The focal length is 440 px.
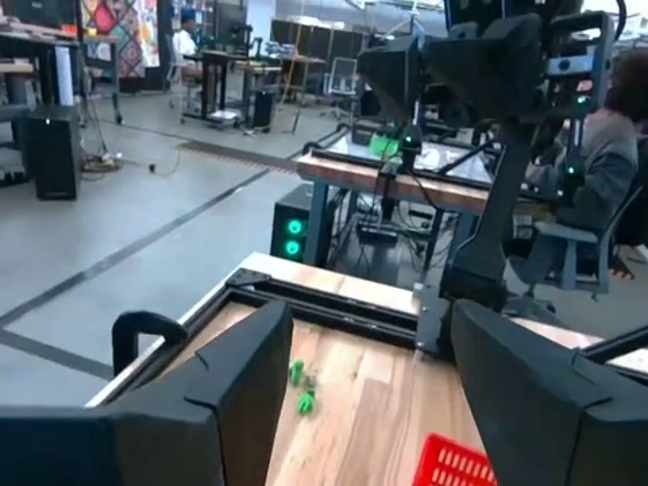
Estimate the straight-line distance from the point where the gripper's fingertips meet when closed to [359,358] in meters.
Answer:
0.544

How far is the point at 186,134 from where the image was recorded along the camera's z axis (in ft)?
18.060

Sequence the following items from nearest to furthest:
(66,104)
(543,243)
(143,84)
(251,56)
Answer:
1. (543,243)
2. (66,104)
3. (251,56)
4. (143,84)

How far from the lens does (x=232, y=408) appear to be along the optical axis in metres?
0.062

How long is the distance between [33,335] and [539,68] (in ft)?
7.147

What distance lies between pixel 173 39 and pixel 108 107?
1271 mm

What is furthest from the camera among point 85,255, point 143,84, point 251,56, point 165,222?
point 143,84

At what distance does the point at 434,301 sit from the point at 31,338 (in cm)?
183.3

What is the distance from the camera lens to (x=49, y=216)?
3002mm

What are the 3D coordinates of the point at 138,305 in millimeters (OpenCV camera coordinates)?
(-922, 313, 2196)

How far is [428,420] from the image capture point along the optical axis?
0.536 m

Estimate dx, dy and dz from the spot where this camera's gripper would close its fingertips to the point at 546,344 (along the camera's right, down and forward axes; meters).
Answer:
(0.027, -0.001, -0.032)

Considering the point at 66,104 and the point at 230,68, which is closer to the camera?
the point at 66,104

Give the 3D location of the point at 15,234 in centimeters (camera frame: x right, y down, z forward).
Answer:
(-187.5, -5.3, 269.5)

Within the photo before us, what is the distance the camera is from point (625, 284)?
303.1 centimetres

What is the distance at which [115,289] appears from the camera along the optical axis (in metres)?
2.299

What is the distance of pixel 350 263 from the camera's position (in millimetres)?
2550

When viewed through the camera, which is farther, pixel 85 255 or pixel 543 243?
pixel 85 255

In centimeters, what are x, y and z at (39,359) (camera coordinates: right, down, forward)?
(-113.1, 46.6, 175.8)

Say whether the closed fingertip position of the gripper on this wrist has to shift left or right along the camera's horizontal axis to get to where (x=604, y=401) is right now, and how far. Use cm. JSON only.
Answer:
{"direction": "right", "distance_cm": 2.5}

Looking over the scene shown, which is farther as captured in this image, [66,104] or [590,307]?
[66,104]

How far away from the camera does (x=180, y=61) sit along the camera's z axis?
607.9 cm

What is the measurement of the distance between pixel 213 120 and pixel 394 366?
5.935 metres

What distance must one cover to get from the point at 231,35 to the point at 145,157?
2.124 m

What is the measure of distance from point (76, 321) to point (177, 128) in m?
4.213

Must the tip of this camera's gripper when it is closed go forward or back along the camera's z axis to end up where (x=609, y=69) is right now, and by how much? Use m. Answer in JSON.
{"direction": "forward", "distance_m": 0.143}

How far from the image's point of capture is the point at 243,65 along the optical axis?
5.554 meters
